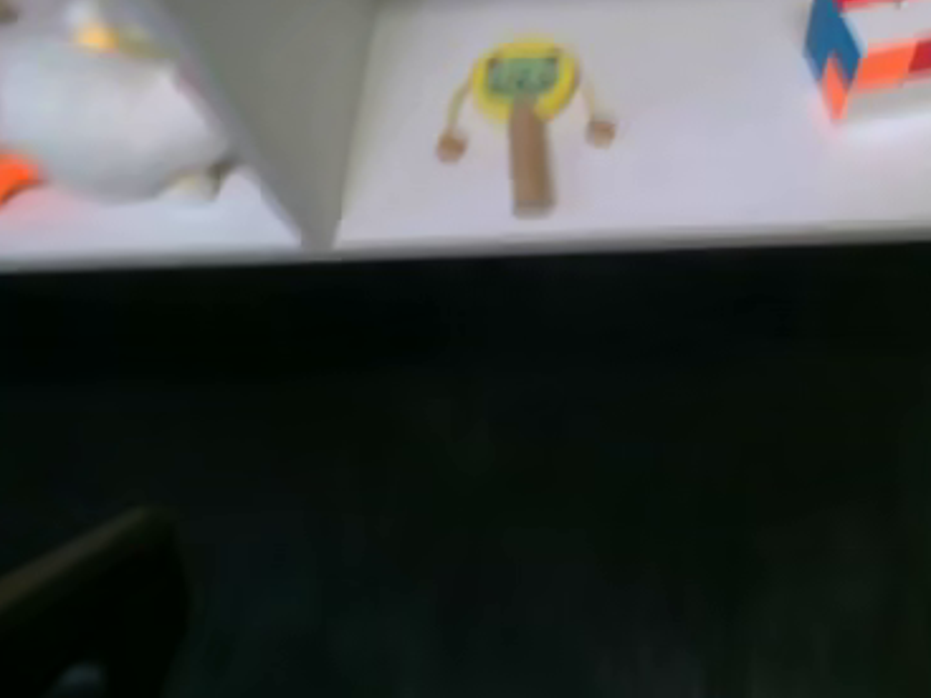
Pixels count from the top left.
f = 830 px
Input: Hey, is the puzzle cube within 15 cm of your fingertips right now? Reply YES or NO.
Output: NO
